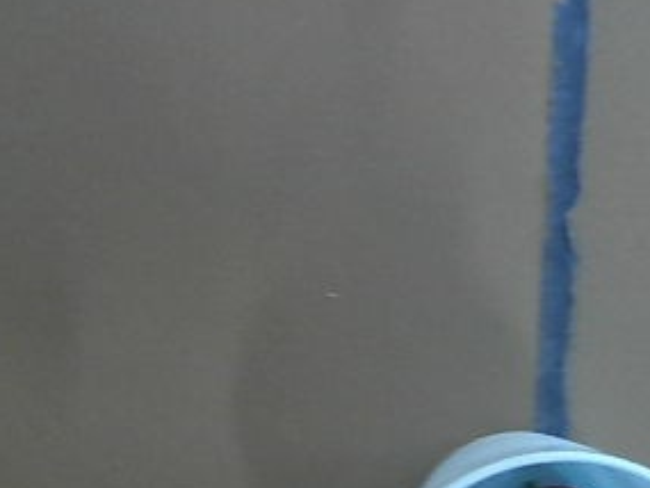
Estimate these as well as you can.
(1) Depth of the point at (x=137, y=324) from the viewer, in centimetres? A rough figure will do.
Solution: about 28 cm
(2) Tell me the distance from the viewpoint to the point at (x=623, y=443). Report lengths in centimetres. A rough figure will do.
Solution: about 27 cm
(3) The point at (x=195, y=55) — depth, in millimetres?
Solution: about 280 mm
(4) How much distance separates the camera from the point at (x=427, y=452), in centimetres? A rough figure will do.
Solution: about 28 cm
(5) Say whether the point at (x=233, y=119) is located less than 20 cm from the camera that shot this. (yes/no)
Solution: no
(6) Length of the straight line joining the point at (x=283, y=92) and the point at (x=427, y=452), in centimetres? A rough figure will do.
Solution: about 10 cm
